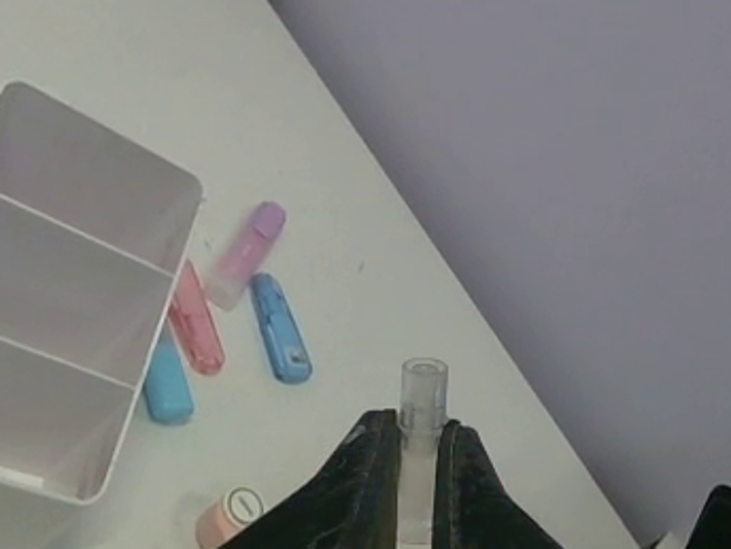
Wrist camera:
**Question:** For this image, determine the depth of the spot at pixel (723,28).
A) 1.41 m
B) 0.66 m
**Answer:** B)

**Question:** Which is the closer of the two, the spot at pixel (100,454) or the spot at pixel (360,52)?
A) the spot at pixel (360,52)
B) the spot at pixel (100,454)
**Answer:** B)

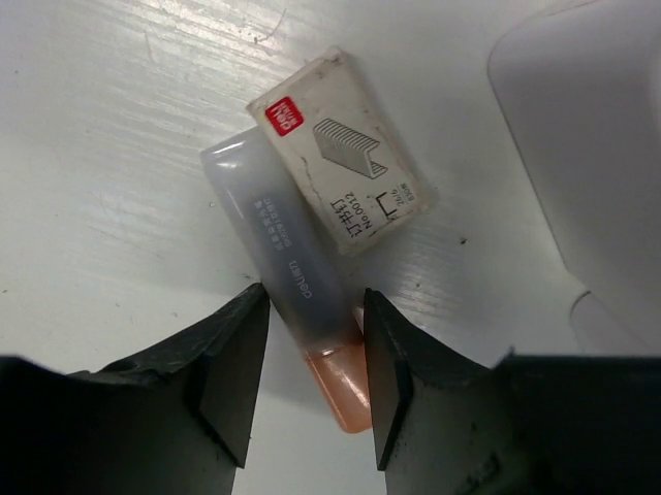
**Question:** For this image, determine the depth of the spot at pixel (69,357).
A) 0.30 m
B) 0.17 m
**Answer:** B)

**Question:** Which is the closer of the two, the spot at pixel (421,23) or the spot at pixel (310,355)?
A) the spot at pixel (310,355)
B) the spot at pixel (421,23)
**Answer:** B)

